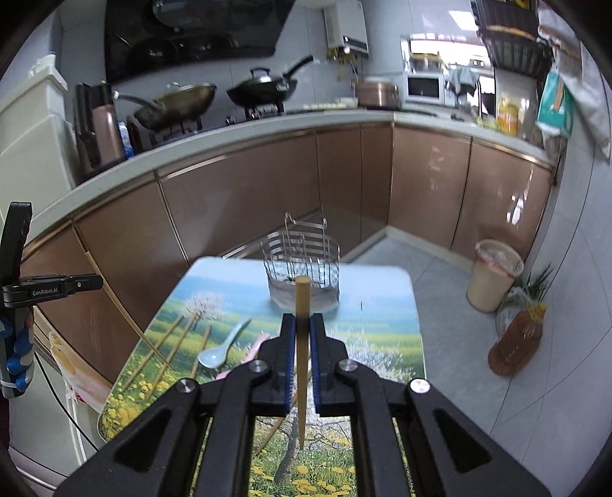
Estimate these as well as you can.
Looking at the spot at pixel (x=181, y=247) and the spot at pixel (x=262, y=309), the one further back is the spot at pixel (x=181, y=247).
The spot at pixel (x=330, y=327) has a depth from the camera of 44.6 centimeters.
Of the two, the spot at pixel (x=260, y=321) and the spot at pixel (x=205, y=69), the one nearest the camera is the spot at pixel (x=260, y=321).
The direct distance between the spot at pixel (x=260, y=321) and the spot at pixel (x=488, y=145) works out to 117.3 centimeters.
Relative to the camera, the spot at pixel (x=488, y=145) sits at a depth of 73.4 centimeters.
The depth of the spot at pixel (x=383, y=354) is 38.0 centimeters.
